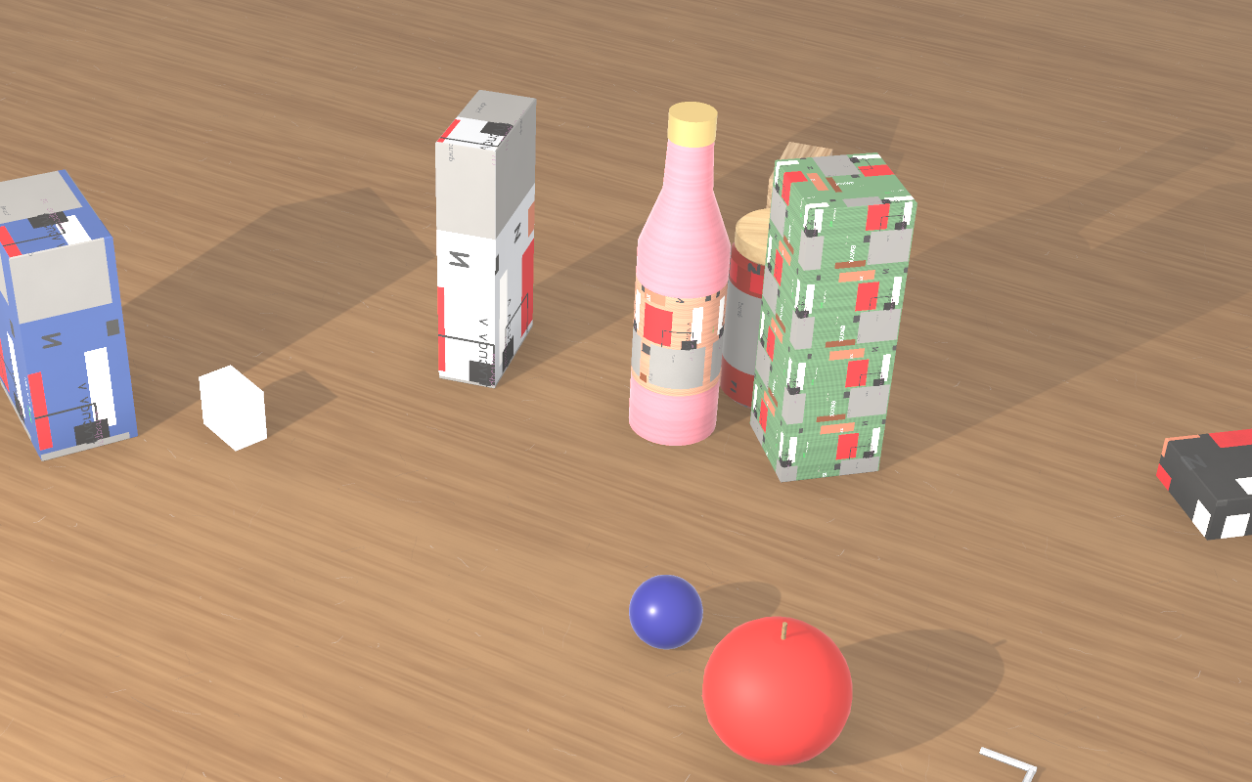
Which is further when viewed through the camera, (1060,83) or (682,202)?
(1060,83)

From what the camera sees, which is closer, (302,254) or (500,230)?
(500,230)

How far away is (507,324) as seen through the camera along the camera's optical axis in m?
1.29

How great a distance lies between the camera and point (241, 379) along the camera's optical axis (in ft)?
4.01

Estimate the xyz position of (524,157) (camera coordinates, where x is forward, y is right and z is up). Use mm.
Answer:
(1259, -69, 159)

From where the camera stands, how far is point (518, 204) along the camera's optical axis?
4.155 ft

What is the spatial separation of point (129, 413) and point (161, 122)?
0.48m

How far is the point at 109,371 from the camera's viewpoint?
119.0 centimetres

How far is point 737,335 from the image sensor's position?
4.115 feet

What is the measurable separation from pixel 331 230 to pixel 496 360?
0.856 feet

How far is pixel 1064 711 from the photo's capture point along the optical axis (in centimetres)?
104.4

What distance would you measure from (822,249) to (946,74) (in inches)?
28.24

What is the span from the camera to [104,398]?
1.20m

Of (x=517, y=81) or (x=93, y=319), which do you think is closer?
(x=93, y=319)

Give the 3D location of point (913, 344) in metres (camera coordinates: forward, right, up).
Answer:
(1.364, 0.211, 0.034)

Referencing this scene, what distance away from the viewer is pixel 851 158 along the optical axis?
3.813ft

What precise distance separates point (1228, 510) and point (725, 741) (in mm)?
394
